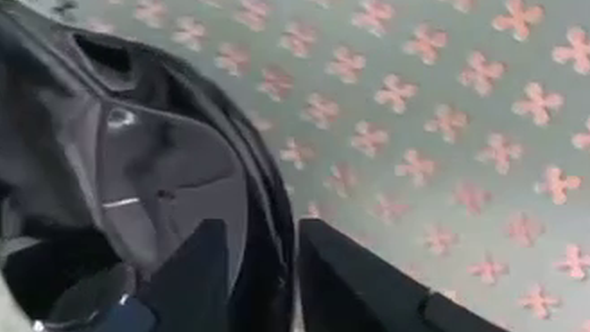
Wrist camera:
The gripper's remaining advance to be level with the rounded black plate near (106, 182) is 2 cm.
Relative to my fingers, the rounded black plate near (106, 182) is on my left.
